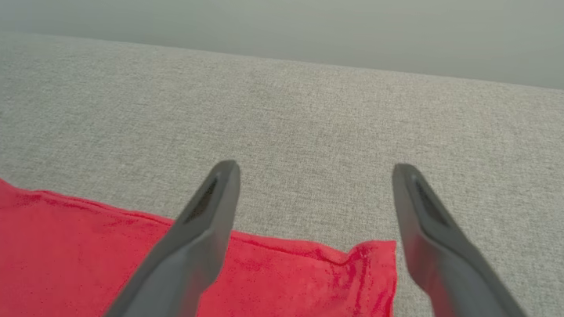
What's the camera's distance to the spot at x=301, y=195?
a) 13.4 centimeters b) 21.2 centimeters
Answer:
b
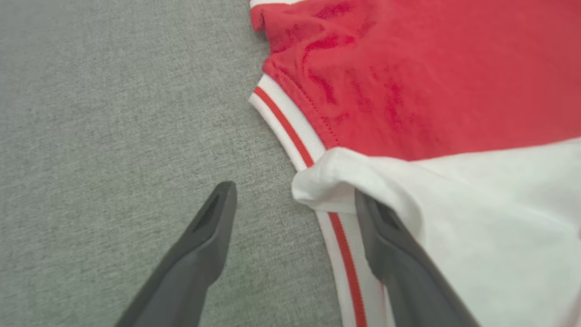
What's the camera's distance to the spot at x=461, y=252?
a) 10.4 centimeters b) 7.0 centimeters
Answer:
a
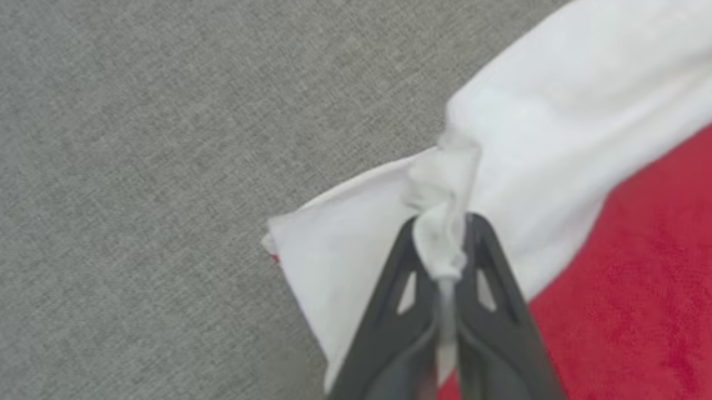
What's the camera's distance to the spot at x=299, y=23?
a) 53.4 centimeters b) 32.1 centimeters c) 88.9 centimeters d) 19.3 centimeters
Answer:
d
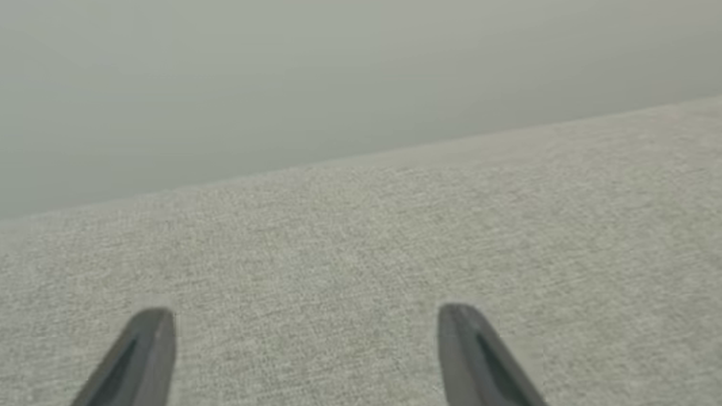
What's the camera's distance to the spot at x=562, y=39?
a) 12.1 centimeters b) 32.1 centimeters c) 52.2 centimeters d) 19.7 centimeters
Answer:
c
